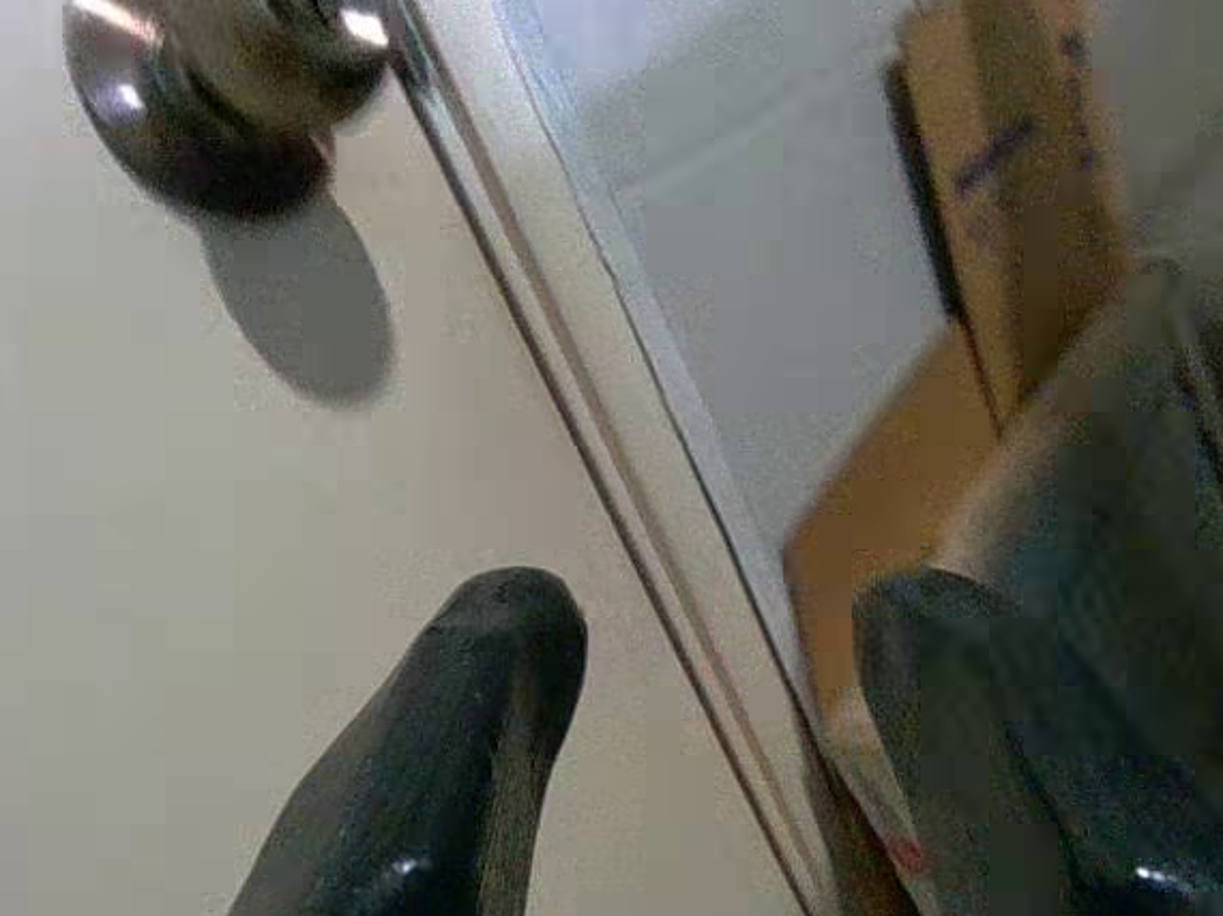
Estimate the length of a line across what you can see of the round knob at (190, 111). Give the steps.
Real size ~ 7.2 cm
Edge pixels: (86, 111), (357, 111)
Apparent size = 357 - 86 = 271 px
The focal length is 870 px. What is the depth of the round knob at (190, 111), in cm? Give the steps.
Depth = focal length * real size / apparent size = 870 * 7.2 / 271 = 23.1 cm
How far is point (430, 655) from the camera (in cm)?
7.8
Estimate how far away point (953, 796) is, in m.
0.080
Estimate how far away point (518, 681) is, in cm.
7.8
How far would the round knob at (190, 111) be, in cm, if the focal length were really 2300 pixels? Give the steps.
Depth = focal length * real size / apparent size = 2300 * 7.2 / 271 = 61.1 cm
